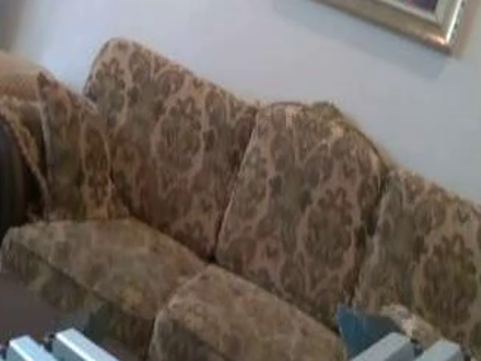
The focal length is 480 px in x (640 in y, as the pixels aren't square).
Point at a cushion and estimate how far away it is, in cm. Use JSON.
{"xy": [311, 175], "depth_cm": 188.0}
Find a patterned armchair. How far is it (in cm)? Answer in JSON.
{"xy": [170, 204], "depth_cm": 197.3}
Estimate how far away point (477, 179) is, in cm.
199.0
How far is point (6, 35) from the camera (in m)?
2.618
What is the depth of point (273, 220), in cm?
188.5
